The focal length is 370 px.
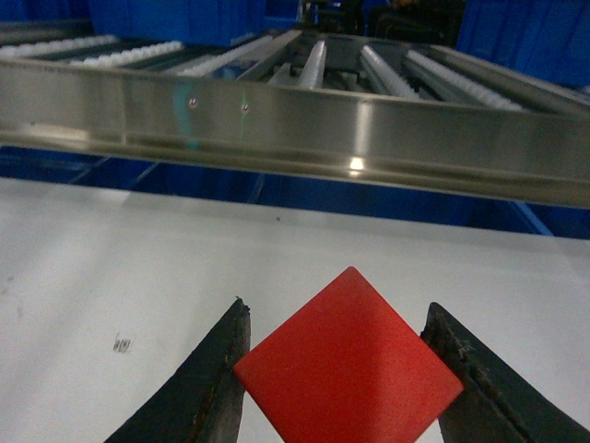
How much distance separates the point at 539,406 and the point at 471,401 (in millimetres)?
11

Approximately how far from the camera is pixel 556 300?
1.401 feet

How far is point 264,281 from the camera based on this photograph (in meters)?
0.412

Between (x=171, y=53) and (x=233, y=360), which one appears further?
(x=171, y=53)

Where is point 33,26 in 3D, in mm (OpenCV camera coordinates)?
(-524, -397, 720)

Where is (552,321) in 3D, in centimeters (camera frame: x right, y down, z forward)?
(27.4, 10.1, 40.3)

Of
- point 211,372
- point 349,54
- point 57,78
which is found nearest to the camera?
point 211,372

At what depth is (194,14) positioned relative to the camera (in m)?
0.784

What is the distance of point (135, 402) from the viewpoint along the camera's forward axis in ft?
0.994

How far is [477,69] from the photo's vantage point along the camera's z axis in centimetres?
79.5

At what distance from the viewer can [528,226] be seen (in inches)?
27.37

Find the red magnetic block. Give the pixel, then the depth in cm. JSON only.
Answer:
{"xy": [348, 367], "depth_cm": 7.7}

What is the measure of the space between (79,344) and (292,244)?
9.61 inches

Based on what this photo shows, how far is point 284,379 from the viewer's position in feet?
0.250

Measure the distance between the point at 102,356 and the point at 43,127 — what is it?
27.4 centimetres

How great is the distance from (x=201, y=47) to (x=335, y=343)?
89.0cm

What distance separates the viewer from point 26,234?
43.9cm

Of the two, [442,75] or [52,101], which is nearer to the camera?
[52,101]
